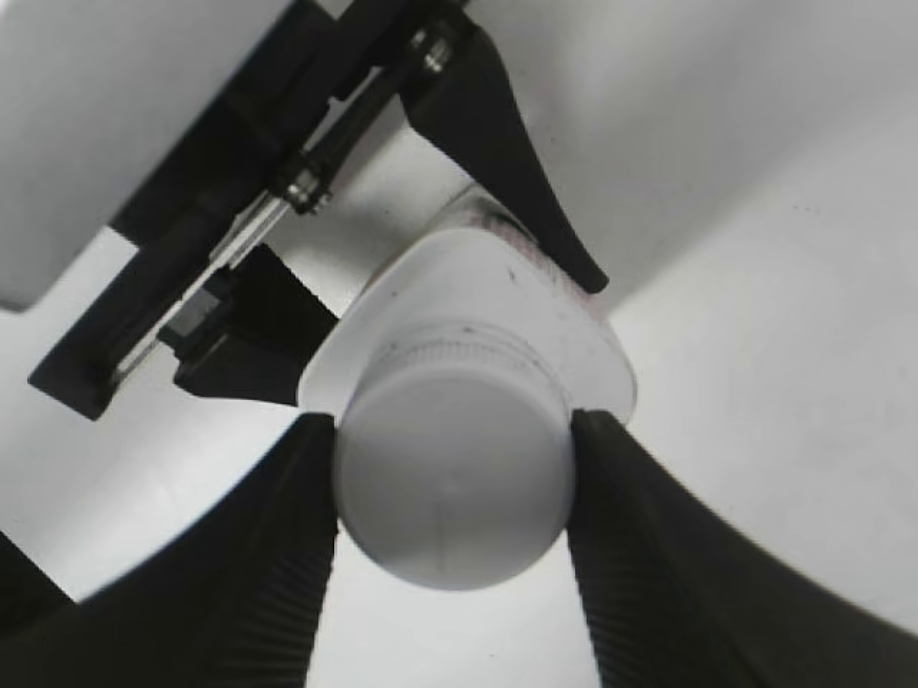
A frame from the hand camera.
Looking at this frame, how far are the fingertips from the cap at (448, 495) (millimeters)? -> Approximately 13 mm.
